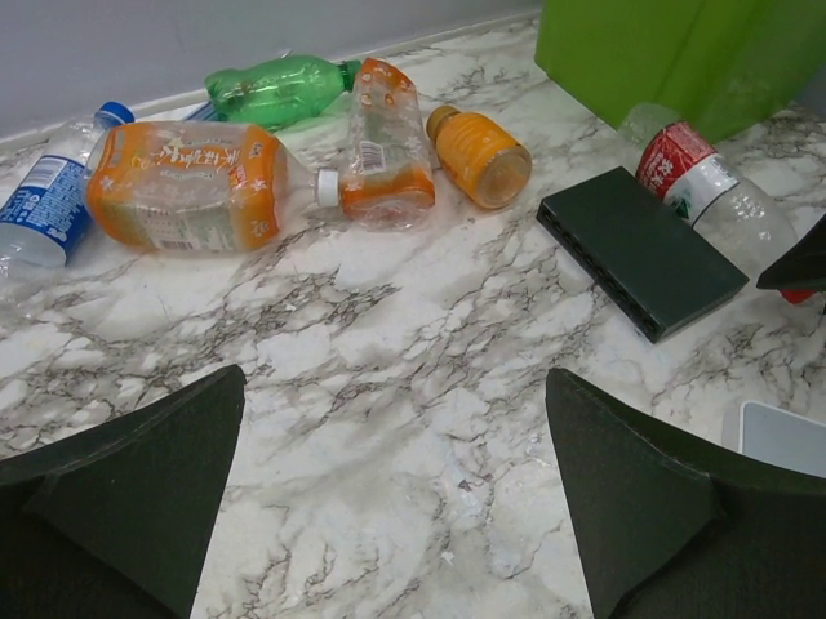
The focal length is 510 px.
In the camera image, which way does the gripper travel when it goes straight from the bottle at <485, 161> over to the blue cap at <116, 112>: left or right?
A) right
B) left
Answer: B) left
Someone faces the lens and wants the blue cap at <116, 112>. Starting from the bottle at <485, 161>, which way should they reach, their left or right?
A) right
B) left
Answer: A) right
